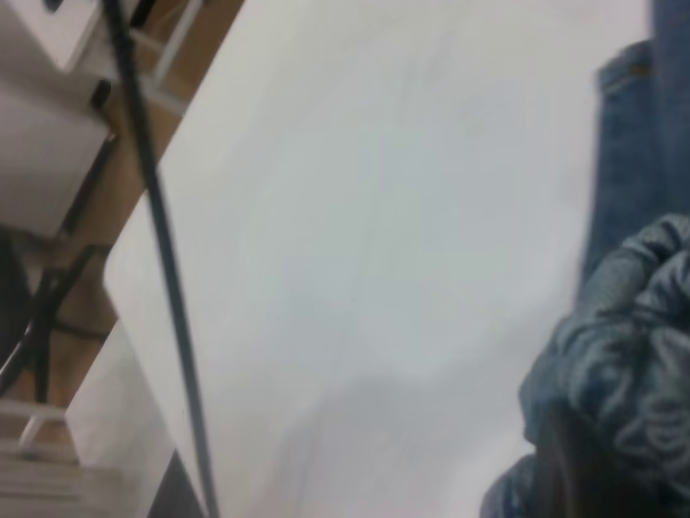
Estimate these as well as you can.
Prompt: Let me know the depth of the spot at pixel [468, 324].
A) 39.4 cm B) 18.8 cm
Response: A

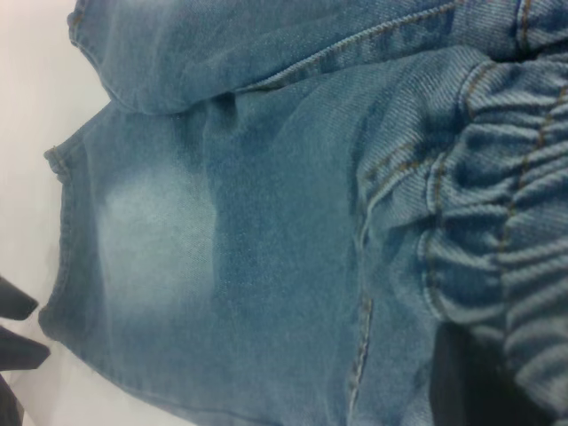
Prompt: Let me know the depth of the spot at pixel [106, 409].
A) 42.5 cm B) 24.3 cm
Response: A

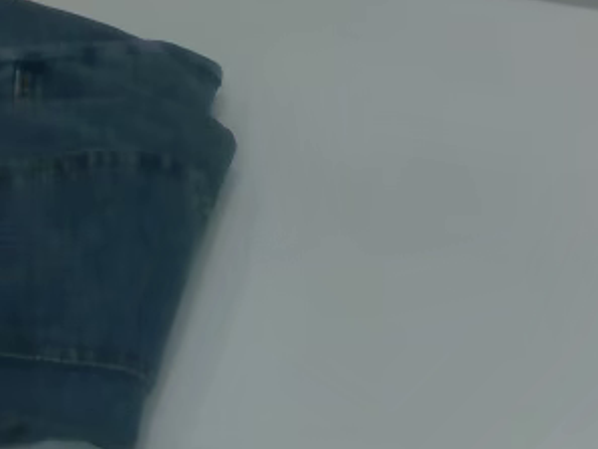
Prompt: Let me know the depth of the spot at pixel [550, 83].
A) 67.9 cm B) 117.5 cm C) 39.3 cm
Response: A

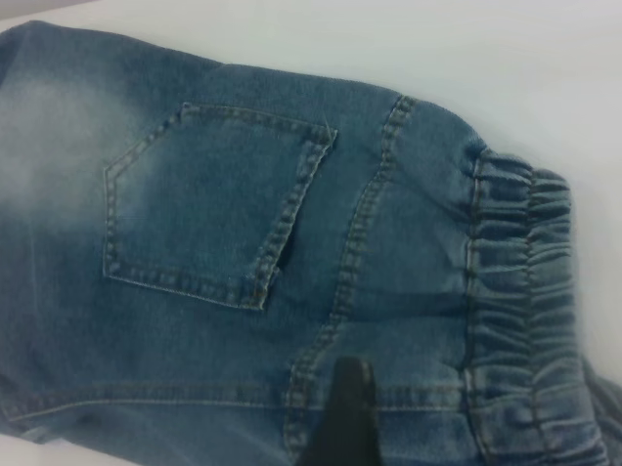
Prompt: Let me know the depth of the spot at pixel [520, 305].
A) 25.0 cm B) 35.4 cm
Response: A

